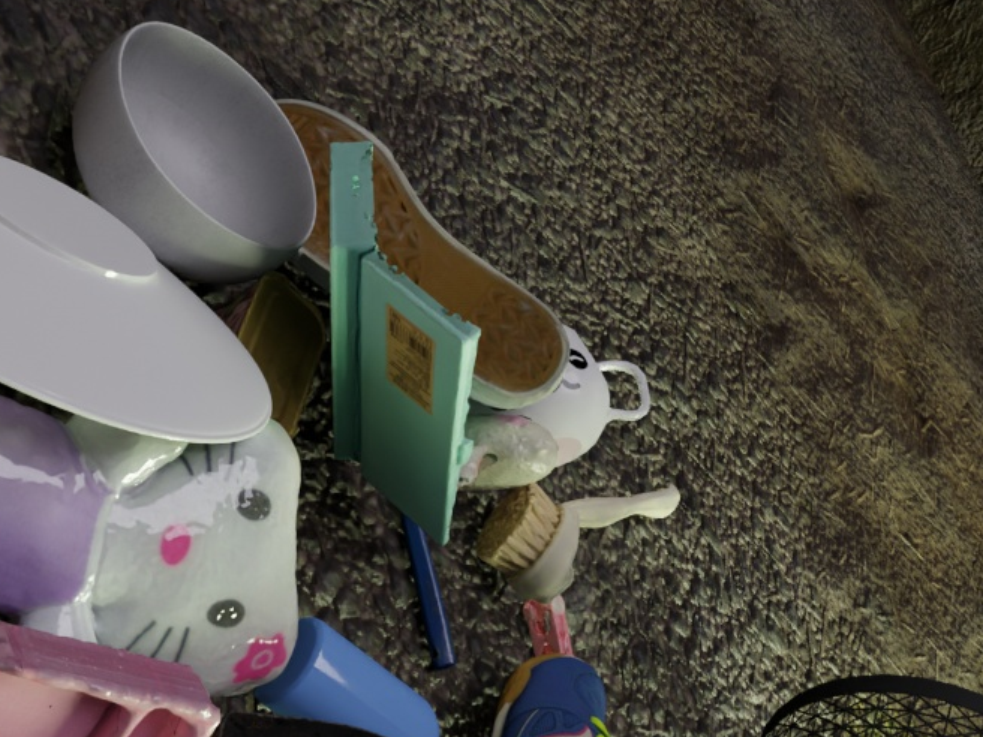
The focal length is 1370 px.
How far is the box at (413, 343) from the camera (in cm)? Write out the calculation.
Edges: (335, 144), (444, 543)
Actual size across the line of sight ≈ 20.6 cm
Size in pixels = √((444 − 335)² + (543 − 144)²) = 414 px
Depth = focal length × actual size / size in pixels = 1370 × 20.6 / 414 = 68.2 cm
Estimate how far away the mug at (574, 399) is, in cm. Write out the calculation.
Edges: (473, 487), (616, 360)
Actual size across the line of sight ≈ 12.1 cm
Size in pixels = √((616 − 473)² + (487 − 360)²) = 191 px
Depth = focal length × actual size / size in pixels = 1370 × 12.1 / 191 = 86.8 cm
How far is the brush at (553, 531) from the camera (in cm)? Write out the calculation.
Edges: (522, 599), (675, 487)
Actual size across the line of sight ≈ 12.6 cm
Size in pixels = √((675 − 522)² + (599 − 487)²) = 190 px
Depth = focal length × actual size / size in pixels = 1370 × 12.6 / 190 = 90.9 cm
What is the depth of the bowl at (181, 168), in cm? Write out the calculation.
Edges: (93, 65), (297, 252)
Actual size across the line of sight ≈ 14.1 cm
Size in pixels = √((297 − 93)² + (252 − 65)²) = 277 px
Depth = focal length × actual size / size in pixels = 1370 × 14.1 / 277 = 69.7 cm
